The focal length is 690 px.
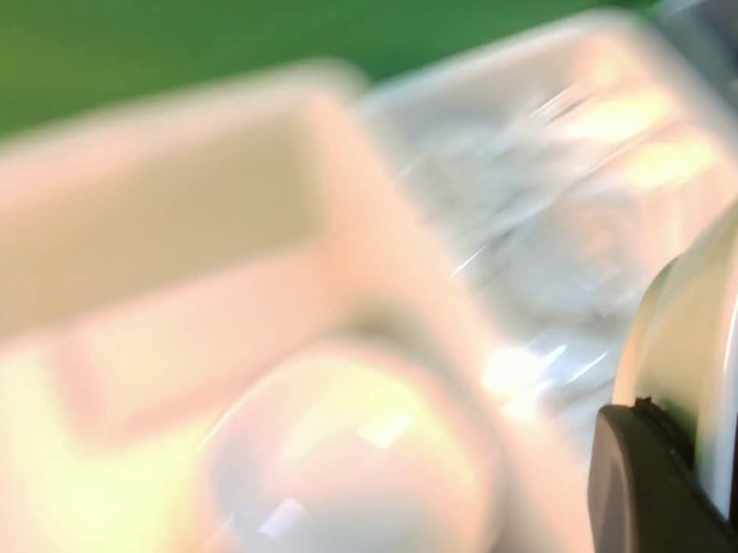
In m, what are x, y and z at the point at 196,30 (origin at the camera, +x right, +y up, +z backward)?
(-0.090, 0.129, -0.372)

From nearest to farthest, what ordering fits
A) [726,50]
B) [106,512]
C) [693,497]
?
[693,497]
[106,512]
[726,50]

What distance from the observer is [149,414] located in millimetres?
454

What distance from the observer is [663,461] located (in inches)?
3.68

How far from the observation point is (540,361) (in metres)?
0.414

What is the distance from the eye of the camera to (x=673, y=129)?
44.9 cm

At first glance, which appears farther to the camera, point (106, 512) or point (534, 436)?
point (106, 512)

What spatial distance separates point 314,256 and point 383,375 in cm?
17.8

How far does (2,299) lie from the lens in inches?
17.46

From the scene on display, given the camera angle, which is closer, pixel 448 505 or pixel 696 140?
pixel 448 505

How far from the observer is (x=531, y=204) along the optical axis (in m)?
0.440

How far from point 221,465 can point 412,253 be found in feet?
0.452

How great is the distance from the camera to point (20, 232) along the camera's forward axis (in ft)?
1.302

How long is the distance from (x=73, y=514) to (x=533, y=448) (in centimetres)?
28.9

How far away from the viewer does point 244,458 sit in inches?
12.88

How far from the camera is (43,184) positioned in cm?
37.1

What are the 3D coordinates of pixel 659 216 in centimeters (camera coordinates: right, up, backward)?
(18.6, 3.8, -43.9)

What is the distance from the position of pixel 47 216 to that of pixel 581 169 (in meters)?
0.323

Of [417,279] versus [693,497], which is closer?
[693,497]

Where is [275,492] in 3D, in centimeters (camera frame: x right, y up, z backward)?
(-4.3, -9.9, -32.0)

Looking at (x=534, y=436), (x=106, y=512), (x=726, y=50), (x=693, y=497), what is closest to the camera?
(x=693, y=497)

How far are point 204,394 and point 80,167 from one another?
0.166 meters

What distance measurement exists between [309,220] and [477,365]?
196mm
